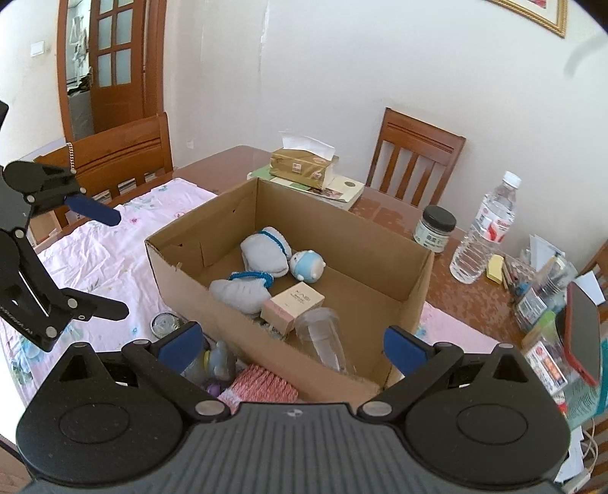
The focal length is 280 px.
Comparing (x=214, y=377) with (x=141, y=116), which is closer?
(x=214, y=377)

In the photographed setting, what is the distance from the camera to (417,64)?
91.6 centimetres

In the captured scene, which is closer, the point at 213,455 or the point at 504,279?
the point at 213,455

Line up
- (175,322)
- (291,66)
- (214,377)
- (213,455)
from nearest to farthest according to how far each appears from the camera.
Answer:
1. (213,455)
2. (214,377)
3. (175,322)
4. (291,66)

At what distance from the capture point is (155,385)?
0.062 m

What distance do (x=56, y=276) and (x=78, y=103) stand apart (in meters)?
2.584

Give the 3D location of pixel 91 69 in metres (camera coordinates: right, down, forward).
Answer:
(-1.759, -1.655, 1.533)

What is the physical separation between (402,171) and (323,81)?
586 millimetres

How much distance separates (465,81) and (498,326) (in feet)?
3.400

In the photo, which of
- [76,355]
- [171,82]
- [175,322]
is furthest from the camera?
[171,82]

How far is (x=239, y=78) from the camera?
1.399 m

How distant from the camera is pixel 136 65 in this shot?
58.96 inches

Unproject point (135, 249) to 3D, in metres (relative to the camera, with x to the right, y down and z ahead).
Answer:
(-0.263, -0.019, 0.418)

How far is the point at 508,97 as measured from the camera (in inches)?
30.09

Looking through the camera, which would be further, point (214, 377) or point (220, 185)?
point (220, 185)

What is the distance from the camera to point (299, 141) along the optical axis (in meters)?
0.596

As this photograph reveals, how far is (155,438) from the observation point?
0.137 feet

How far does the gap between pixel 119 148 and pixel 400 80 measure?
1.127 metres

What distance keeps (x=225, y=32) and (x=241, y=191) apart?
1.550 m

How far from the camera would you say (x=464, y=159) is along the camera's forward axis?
1.026 m

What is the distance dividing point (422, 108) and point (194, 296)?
1224 mm

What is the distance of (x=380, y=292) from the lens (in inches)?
16.36

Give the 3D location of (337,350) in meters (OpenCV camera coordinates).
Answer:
(0.045, 0.093, 0.283)
